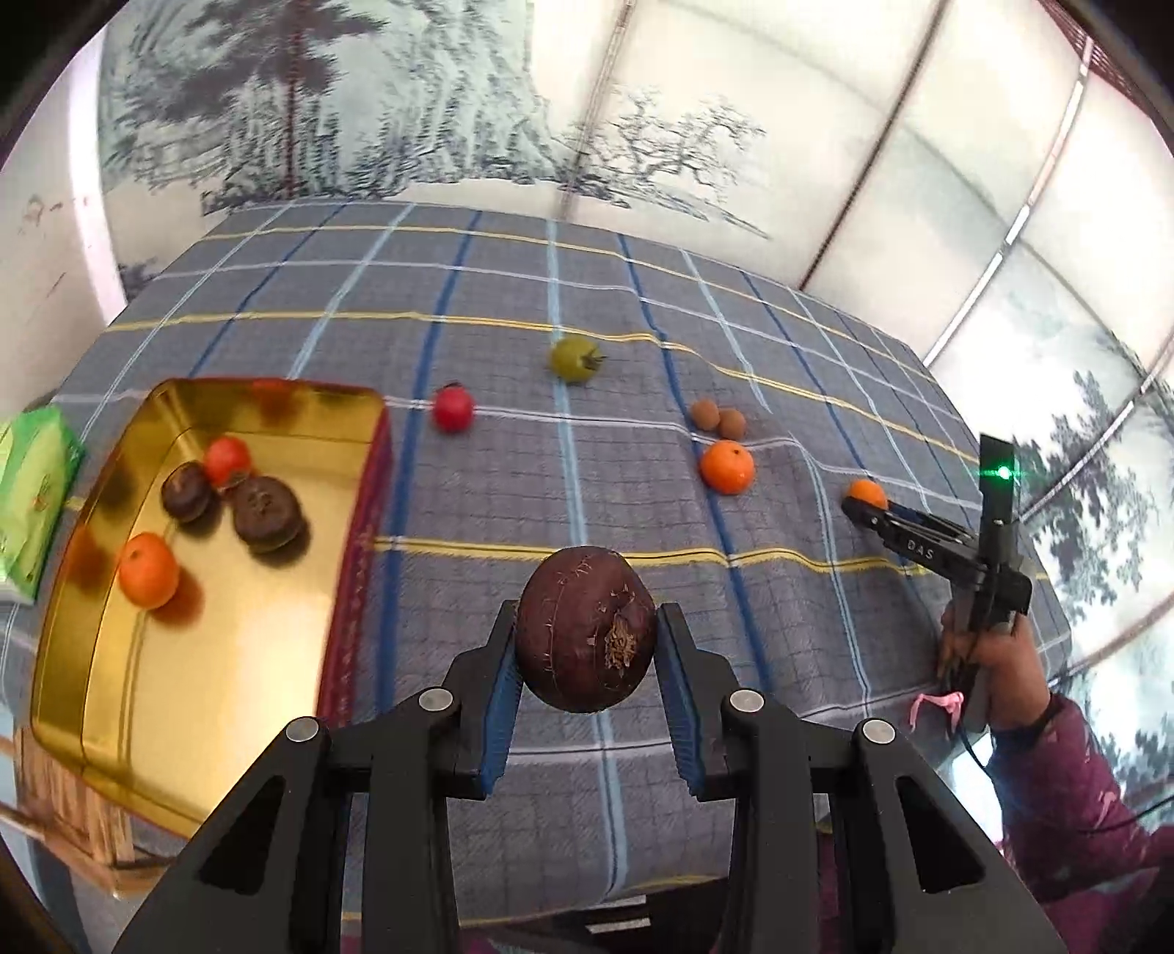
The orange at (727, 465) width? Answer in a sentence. The orange at (727, 465) measures 3.9 centimetres across.
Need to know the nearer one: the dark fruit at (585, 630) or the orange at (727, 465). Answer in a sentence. Of the orange at (727, 465) and the dark fruit at (585, 630), the one nearer the lens is the dark fruit.
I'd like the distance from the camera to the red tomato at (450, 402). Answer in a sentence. Looking through the camera, the red tomato at (450, 402) is about 26.8 centimetres away.
